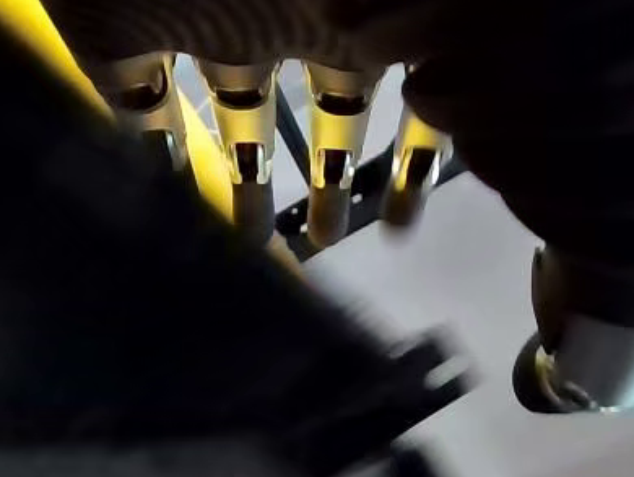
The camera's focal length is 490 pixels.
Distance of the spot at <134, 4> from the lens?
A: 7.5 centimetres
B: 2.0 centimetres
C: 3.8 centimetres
A
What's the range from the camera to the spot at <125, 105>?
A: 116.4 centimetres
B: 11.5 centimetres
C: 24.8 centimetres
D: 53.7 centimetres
B
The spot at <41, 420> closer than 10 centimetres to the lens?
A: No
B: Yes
B
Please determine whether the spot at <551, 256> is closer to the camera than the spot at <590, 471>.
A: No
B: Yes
B
